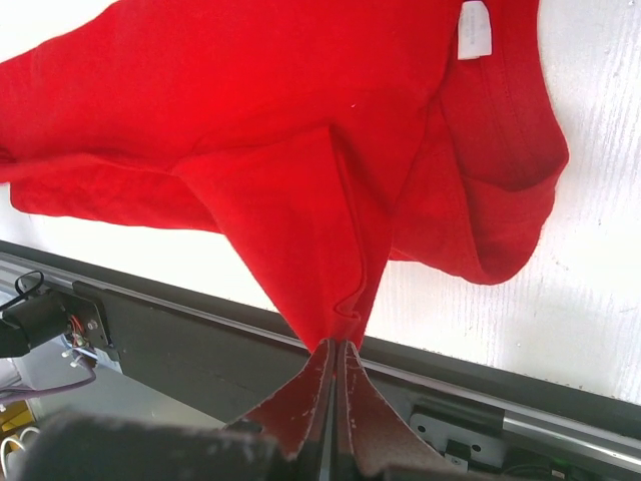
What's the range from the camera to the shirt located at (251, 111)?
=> 28.5 cm
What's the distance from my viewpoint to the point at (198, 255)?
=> 41.9 cm
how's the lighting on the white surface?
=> very bright, washed out in places
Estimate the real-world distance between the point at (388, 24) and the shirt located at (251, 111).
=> 11.3 cm
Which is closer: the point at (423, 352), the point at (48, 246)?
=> the point at (423, 352)
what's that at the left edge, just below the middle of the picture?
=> it's a black cylindrical device with wires, mounted on the dark frame.
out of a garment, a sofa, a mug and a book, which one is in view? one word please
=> garment
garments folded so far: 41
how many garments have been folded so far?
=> 41 garments
